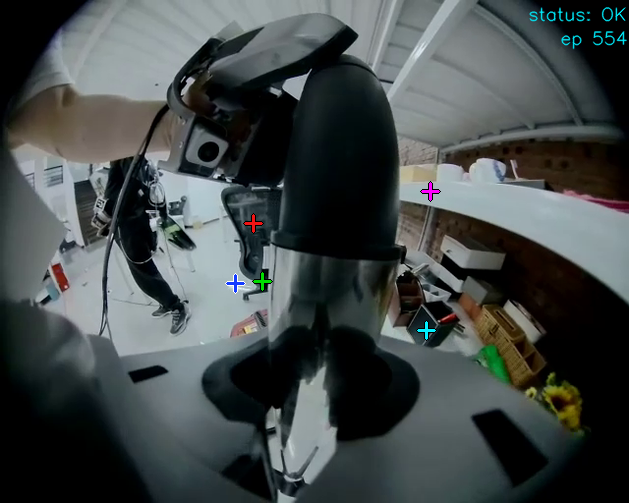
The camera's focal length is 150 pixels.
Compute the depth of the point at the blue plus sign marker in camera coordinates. Maybe 155.1 centimeters.
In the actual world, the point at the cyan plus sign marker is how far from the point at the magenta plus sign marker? About 34.7 centimeters apart.
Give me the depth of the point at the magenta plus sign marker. 24.8 centimeters or so.
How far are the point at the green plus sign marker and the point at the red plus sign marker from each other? My estimate is 39.0 centimeters.
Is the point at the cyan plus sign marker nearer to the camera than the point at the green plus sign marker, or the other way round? That's the point at the cyan plus sign marker.
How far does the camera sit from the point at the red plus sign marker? 84.0 centimeters or so.
